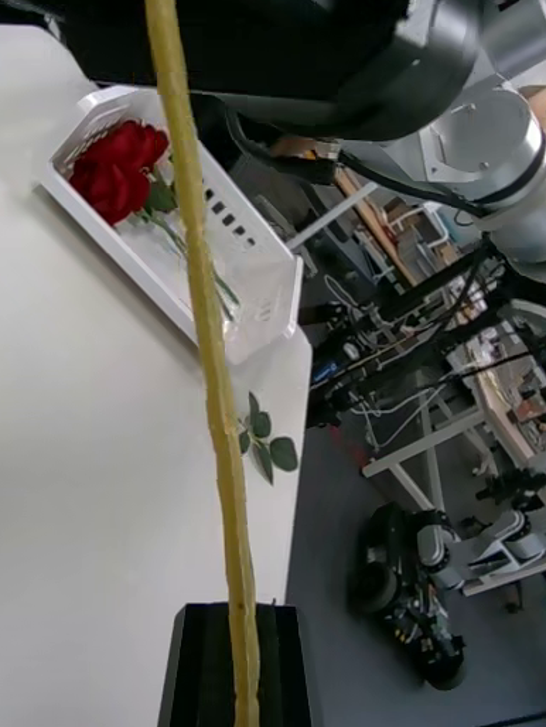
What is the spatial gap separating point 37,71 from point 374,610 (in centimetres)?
205.5

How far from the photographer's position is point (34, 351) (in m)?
0.496

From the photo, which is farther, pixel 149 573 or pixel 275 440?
pixel 275 440

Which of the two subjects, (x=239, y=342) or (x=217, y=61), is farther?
(x=239, y=342)

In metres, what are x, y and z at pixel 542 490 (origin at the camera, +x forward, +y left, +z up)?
(2.276, -1.072, -0.505)

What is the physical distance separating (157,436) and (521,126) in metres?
0.428

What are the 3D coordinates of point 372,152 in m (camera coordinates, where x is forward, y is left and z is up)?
(0.311, -0.056, 0.119)

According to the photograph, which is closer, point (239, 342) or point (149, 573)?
point (149, 573)

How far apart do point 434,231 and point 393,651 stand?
8.444 feet

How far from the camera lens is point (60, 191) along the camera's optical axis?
60.3 centimetres

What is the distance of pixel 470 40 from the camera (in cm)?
21.4

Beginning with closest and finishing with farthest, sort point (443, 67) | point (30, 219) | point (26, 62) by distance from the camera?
point (443, 67) < point (30, 219) < point (26, 62)

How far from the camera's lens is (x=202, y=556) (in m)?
0.544

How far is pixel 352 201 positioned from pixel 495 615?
100.67 inches

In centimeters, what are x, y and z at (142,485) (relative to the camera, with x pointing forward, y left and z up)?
(52.4, 12.4, -11.6)

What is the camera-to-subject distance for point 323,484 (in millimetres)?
2498

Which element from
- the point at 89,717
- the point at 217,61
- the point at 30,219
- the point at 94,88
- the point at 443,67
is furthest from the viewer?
the point at 94,88

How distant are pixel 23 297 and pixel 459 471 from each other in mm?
3715

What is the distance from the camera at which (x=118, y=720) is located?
0.390m

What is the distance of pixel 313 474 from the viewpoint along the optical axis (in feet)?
8.111

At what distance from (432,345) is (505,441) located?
71.78 inches

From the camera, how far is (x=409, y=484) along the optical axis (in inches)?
119.22

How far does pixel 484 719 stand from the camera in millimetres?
2590
